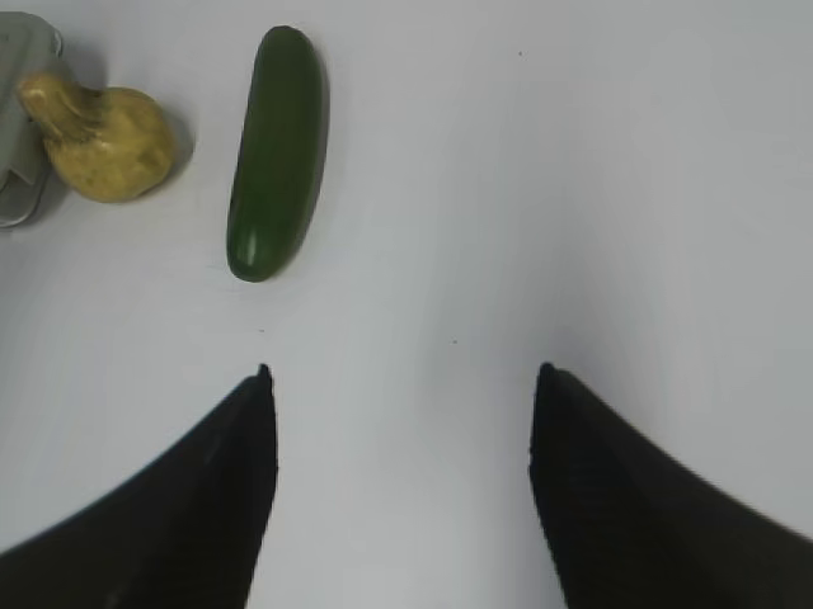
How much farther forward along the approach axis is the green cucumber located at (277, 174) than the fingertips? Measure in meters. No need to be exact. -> About 0.27 meters.
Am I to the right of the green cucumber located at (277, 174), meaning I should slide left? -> yes
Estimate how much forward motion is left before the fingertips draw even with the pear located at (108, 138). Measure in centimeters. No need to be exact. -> 27 centimeters forward.
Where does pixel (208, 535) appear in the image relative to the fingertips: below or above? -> In the image, pixel (208, 535) is below the fingertips.
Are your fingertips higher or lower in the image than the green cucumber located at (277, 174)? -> In the image, the fingertips appear lower than the green cucumber located at (277, 174).
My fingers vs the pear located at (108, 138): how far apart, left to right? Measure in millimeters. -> It comes to 165 millimeters left.
